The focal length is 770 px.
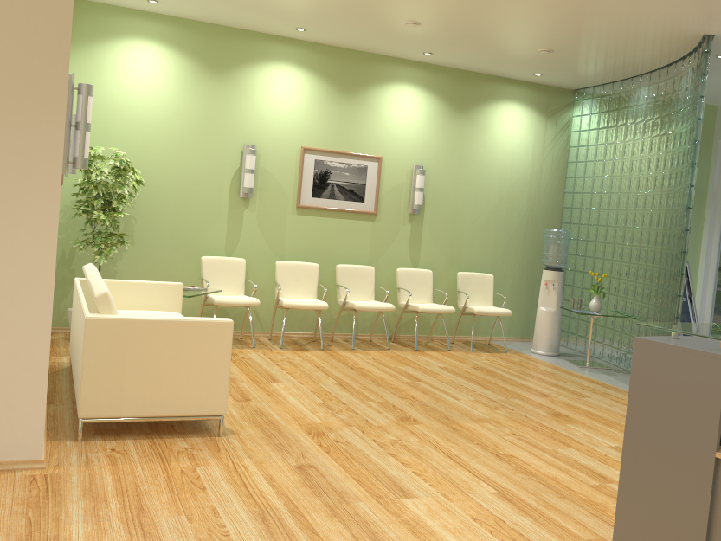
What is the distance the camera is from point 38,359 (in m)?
4.05

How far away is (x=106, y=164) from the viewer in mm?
7946

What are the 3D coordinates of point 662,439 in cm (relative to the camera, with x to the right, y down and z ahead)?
(120, 67, 303)

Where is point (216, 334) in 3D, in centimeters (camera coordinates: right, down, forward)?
(-89, 40, 481)

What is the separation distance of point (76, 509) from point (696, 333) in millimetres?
2836

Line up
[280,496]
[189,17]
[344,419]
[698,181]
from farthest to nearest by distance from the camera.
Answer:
[698,181] > [189,17] > [344,419] > [280,496]

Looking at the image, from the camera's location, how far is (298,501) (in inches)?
155

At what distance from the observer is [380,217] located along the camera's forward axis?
30.0 ft

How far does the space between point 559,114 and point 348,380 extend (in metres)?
5.10

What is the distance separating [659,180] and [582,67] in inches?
62.1

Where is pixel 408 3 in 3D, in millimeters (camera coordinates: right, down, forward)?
(418, -2342, 6692)

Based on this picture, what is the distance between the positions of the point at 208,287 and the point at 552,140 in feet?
16.1

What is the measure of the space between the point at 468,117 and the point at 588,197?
1824mm

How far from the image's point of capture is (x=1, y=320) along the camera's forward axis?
3.96 m

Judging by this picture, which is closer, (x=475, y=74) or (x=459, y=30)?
(x=459, y=30)

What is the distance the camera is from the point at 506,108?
379 inches

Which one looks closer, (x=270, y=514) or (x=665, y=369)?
(x=665, y=369)

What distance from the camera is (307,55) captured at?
860 centimetres

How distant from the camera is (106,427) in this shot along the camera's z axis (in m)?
4.90

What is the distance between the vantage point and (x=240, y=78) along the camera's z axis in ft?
27.4

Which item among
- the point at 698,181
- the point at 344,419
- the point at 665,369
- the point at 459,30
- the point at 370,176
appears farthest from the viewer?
the point at 698,181

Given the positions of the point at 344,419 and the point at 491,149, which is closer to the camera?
the point at 344,419

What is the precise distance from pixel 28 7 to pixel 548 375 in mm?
5887
